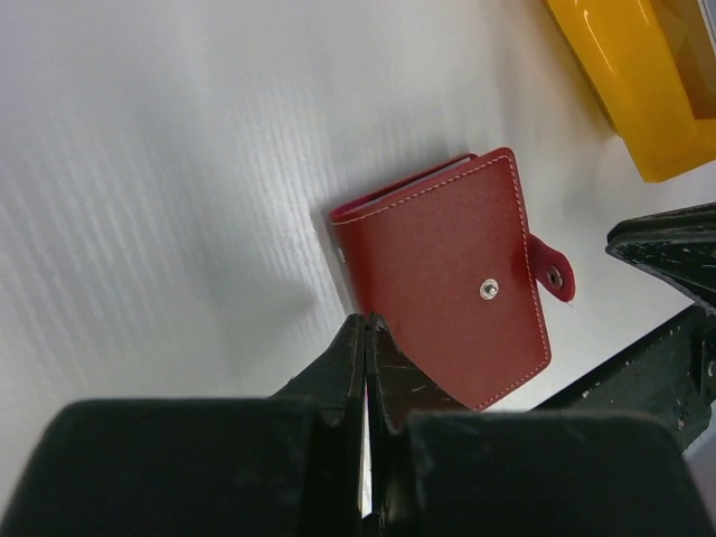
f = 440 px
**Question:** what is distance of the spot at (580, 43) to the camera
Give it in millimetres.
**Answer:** It's 177 millimetres away.

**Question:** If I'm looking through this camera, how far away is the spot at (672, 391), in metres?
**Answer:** Its depth is about 0.324 metres.

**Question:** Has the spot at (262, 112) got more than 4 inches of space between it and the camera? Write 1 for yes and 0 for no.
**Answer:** 1

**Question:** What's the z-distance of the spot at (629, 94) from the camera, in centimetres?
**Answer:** About 19.0 centimetres.

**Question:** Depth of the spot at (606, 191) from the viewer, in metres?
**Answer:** I'd estimate 0.248 metres.

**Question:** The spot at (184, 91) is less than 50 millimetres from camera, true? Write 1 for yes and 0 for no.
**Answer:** 0

